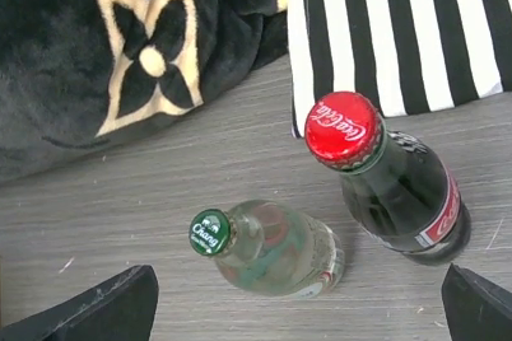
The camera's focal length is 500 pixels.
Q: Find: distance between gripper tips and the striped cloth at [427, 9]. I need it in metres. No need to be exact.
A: 0.35
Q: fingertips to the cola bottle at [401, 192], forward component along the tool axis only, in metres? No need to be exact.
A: 0.07
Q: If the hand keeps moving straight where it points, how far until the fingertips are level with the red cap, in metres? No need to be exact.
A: 0.05
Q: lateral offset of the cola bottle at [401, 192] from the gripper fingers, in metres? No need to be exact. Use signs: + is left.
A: -0.04
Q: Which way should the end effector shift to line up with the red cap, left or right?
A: right
